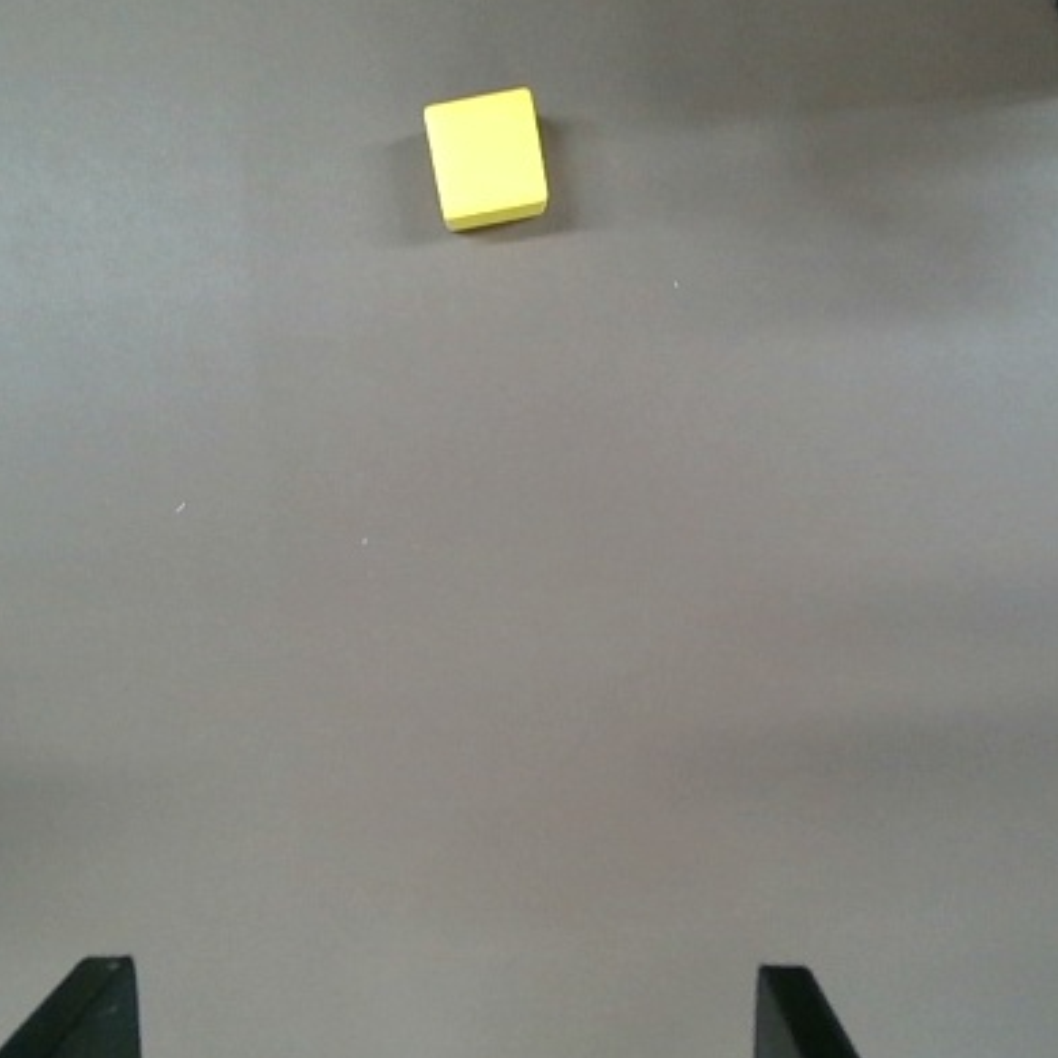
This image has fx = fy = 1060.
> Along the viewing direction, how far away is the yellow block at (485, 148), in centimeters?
That's 47.7 centimeters.
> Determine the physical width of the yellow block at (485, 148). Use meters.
Just about 0.048 meters.
